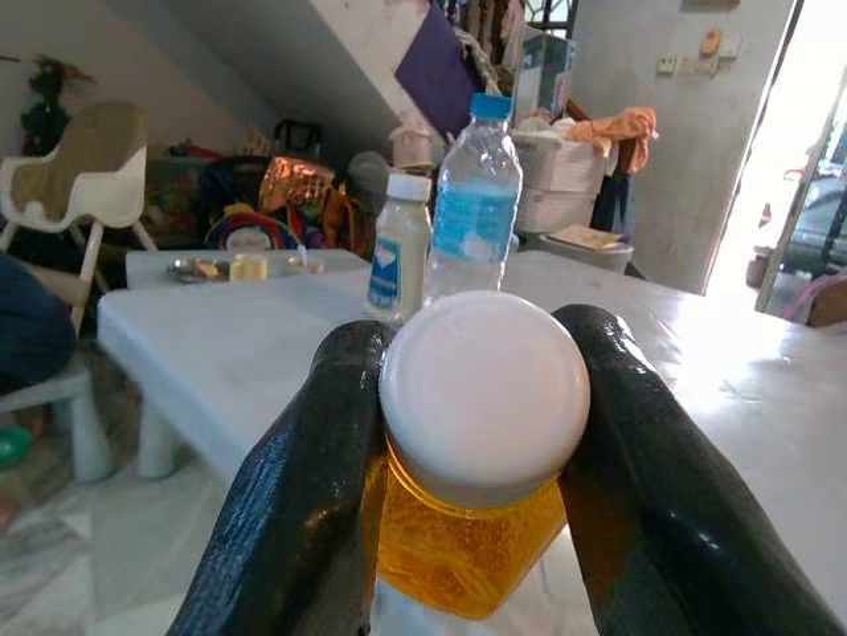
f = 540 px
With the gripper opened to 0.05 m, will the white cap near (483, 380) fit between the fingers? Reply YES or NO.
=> YES.
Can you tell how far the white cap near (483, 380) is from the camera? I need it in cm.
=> 7.1 cm.
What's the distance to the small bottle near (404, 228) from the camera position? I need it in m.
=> 0.463 m.
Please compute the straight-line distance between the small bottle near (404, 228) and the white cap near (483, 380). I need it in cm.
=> 40.2 cm.
